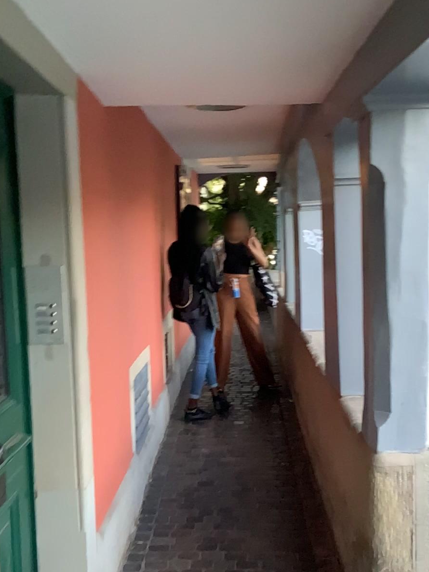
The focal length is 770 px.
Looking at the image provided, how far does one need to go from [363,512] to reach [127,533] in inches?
60.9

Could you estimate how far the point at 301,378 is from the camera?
13.3 ft

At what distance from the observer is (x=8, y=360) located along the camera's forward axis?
2504 mm

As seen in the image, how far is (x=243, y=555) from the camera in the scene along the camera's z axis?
3.47m

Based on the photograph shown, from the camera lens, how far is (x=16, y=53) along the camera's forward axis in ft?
6.90

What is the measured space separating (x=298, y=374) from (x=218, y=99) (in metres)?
1.56

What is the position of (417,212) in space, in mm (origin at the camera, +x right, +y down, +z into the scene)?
(641, -232, 2455)

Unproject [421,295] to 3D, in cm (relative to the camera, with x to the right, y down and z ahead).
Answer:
(67, 3, 249)

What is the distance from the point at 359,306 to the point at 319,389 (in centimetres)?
144

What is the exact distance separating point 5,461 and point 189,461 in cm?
253

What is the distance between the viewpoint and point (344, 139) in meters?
3.06

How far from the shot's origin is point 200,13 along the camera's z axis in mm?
2024

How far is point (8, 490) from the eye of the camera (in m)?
2.57

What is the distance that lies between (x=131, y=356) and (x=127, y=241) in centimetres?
60

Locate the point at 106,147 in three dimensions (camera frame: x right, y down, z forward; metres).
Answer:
(-0.50, -0.64, 3.59)

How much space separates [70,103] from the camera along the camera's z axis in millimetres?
2704

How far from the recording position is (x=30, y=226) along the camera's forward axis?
2611 millimetres

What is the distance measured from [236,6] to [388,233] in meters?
0.88
